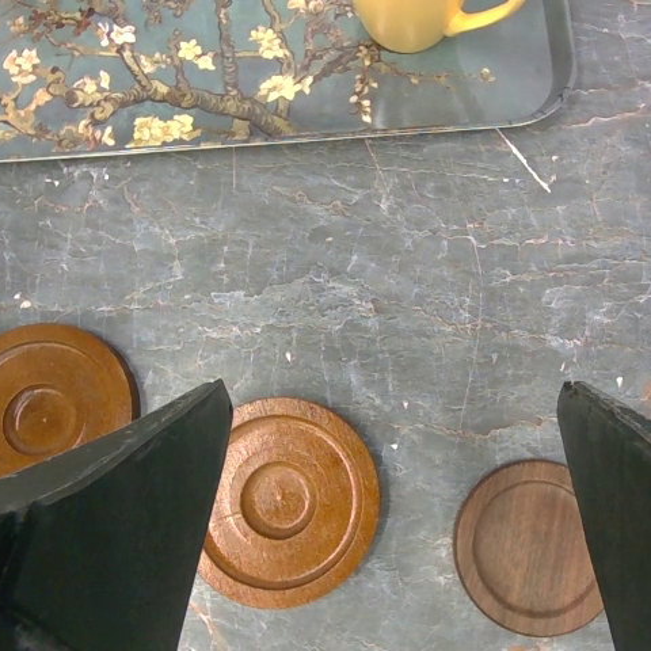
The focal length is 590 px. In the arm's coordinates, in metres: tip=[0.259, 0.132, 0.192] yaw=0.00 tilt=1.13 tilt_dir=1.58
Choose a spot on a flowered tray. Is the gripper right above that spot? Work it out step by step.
Flowered tray: at (11, 80)
Going straight down, the gripper lands at: (398, 436)
Offset right in the image ≈ -0.250 m
Offset up in the image ≈ 0.223 m
Image right, in the arm's axes = (cos(yaw), sin(yaw)) = (cos(0.00), sin(0.00)) = (1.000, 0.000)
Image up, in the arm's axes = (-sin(yaw), cos(yaw)) = (0.000, 1.000)
Move = offset right × image right + offset up × image up = -0.250 × (1.000, 0.000) + 0.223 × (0.000, 1.000) = (-0.250, 0.223) m
New position = tip + move = (0.259, 0.132) + (-0.250, 0.223) = (0.009, 0.355) m
Length of the move = √((-0.250)² + 0.223²) = 0.335 m
Lined up (within 0.02 m)? 0.335 ≥ 0.02, so no
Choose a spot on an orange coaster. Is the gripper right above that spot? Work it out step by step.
Orange coaster: at (40, 396)
Going straight down, the gripper lands at: (398, 436)
Offset right in the image ≈ -0.203 m
Offset up in the image ≈ 0.020 m
Image right, in the arm's axes = (cos(yaw), sin(yaw)) = (cos(0.00), sin(0.00)) = (1.000, 0.000)
Image up, in the arm's axes = (-sin(yaw), cos(yaw)) = (0.000, 1.000)
Move = offset right × image right + offset up × image up = -0.203 × (1.000, 0.000) + 0.020 × (0.000, 1.000) = (-0.203, 0.020) m
New position = tip + move = (0.259, 0.132) + (-0.203, 0.020) = (0.056, 0.152) m
Length of the move = √((-0.203)² + 0.020²) = 0.204 m
Lined up (within 0.02 m)? 0.204 ≥ 0.02, so no
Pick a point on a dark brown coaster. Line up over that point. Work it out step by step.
Dark brown coaster: at (299, 494)
Going straight down, the gripper lands at: (398, 436)
Offset right in the image ≈ -0.054 m
Offset up in the image ≈ -0.031 m
Image right, in the arm's axes = (cos(yaw), sin(yaw)) = (cos(0.00), sin(0.00)) = (1.000, 0.000)
Image up, in the arm's axes = (-sin(yaw), cos(yaw)) = (0.000, 1.000)
Move = offset right × image right + offset up × image up = -0.054 × (1.000, 0.000) + (-0.031) × (0.000, 1.000) = (-0.054, -0.031) m
New position = tip + move = (0.259, 0.132) + (-0.054, -0.031) = (0.205, 0.101) m
Length of the move = √((-0.054)² + (-0.031)²) = 0.062 m
Already lined up (within 0.02 m)? 0.062 ≥ 0.02, so no
